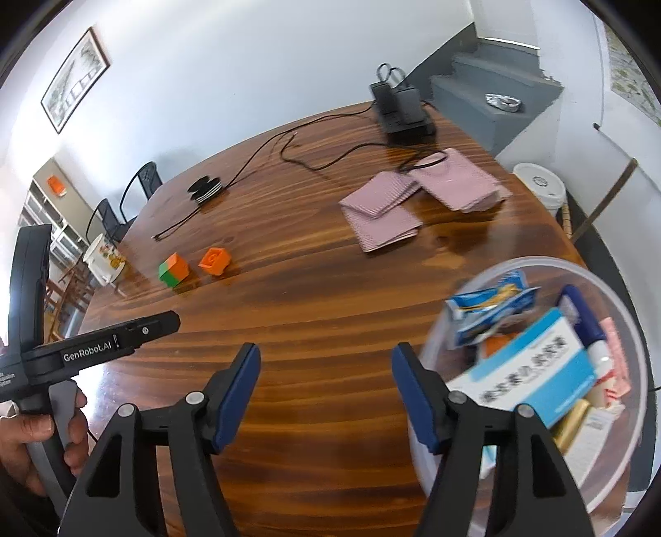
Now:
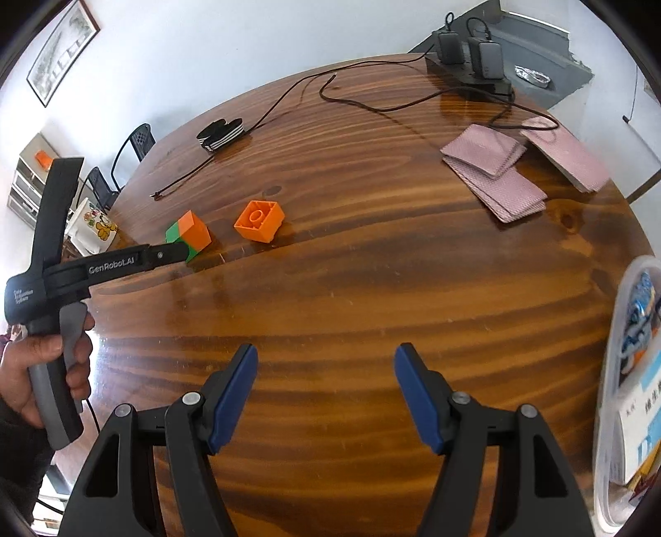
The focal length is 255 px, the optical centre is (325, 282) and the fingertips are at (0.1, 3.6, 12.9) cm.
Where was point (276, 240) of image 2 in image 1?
[225, 273]
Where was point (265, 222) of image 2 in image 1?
[215, 262]
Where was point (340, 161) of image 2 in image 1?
[274, 216]
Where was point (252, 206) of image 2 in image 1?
[211, 251]
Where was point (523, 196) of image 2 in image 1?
[394, 228]
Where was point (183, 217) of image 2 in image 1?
[170, 257]
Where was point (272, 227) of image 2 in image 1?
[220, 265]
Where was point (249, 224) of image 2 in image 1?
[208, 263]
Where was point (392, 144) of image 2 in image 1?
[316, 198]
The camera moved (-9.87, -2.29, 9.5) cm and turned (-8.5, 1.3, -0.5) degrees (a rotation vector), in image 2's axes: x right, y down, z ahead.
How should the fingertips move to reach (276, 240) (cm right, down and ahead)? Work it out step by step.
Match in image 1: (225, 273)
Lens distortion: too large to triangulate
Depth ≈ 21.6 cm
Right of the camera ≈ -4.3 cm
Down from the camera ≈ -3.7 cm
Offset = (right, down, depth) − fingertips = (-4.3, -3.7, 21.6) − (0.1, 3.6, 12.9) = (-4.4, -7.3, 8.7) cm
Would the fingertips close on that exact spot? no
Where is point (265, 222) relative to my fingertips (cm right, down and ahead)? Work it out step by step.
Match in image 1: (215, 262)
Lens distortion: too large to triangulate
Depth ≈ 20.0 cm
Right of the camera ≈ -4.9 cm
Down from the camera ≈ -4.9 cm
Offset = (right, down, depth) − fingertips = (-4.9, -4.9, 20.0) − (0.1, 3.6, 12.9) = (-5.0, -8.5, 7.1) cm
Would the fingertips close on that exact spot? no
